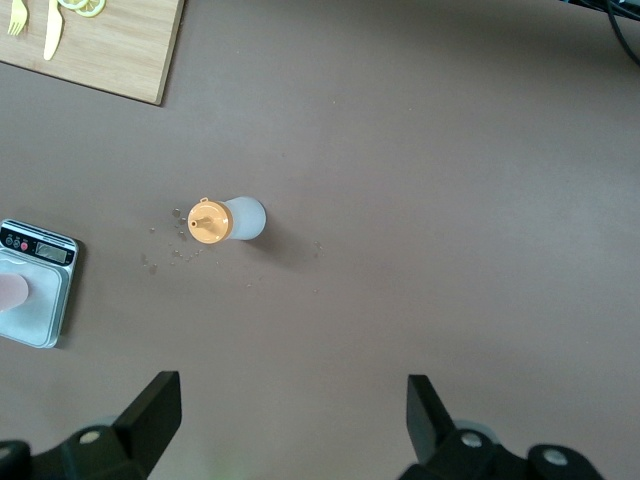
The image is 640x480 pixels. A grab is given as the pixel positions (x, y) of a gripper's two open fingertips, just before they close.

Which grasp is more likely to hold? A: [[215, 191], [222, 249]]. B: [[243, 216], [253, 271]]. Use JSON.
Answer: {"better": "A", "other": "slips"}

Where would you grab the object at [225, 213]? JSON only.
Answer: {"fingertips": [[215, 192], [222, 248]]}

